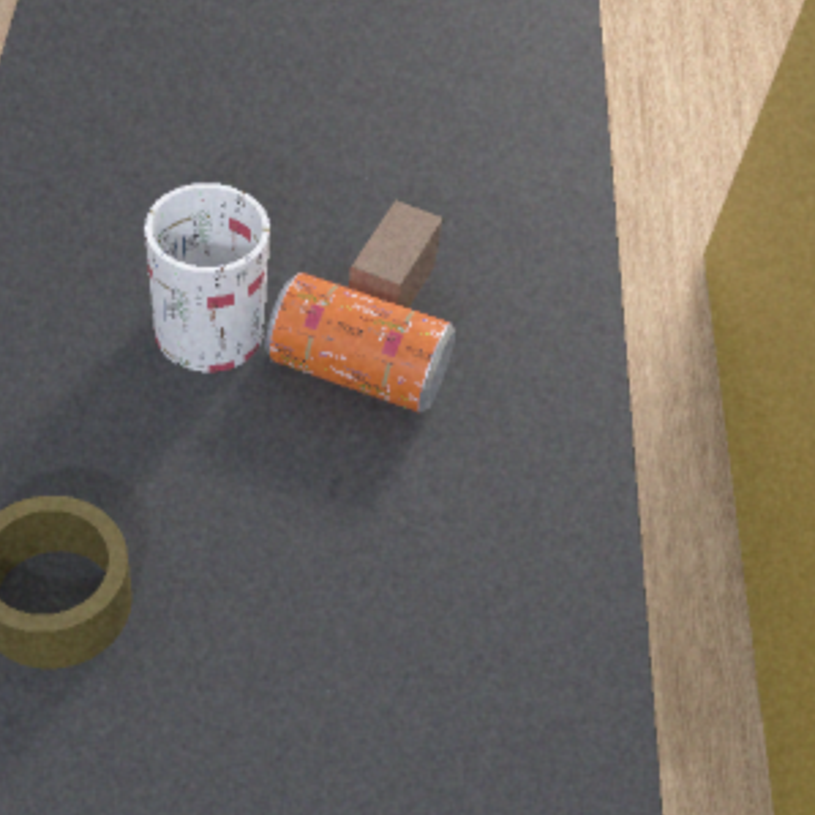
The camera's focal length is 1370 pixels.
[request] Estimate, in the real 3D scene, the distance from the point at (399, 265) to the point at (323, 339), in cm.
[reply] 9.2
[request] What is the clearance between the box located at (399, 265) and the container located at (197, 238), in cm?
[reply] 6.3
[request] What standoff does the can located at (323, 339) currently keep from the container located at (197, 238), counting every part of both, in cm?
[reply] 1.3
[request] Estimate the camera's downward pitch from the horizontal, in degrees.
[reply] 51
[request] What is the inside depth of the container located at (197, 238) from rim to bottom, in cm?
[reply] 10.0
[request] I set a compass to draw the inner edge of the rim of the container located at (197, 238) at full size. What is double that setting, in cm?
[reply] 7.6
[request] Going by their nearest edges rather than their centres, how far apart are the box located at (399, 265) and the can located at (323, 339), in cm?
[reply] 1.3
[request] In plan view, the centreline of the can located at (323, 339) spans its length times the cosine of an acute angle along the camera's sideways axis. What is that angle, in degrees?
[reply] 20
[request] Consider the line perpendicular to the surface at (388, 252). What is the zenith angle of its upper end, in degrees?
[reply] 0
